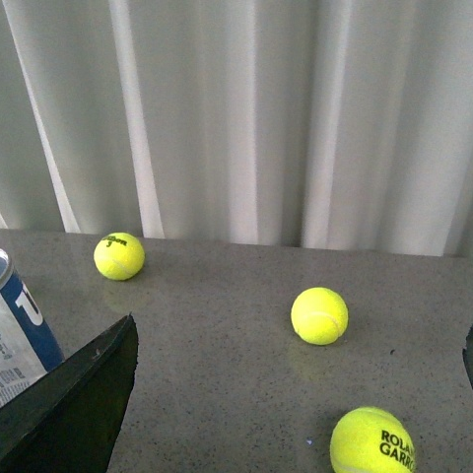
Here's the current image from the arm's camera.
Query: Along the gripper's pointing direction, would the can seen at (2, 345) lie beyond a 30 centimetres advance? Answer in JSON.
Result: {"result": false}
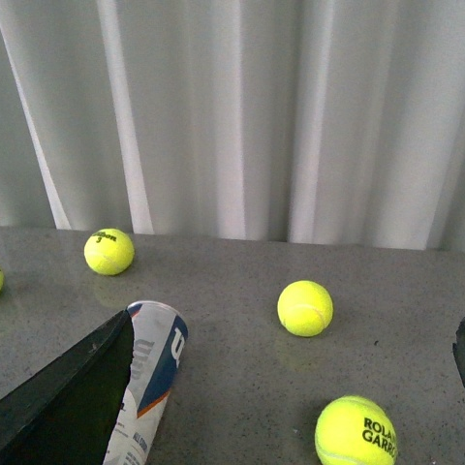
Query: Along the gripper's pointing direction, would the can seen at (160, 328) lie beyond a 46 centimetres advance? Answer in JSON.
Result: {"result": false}
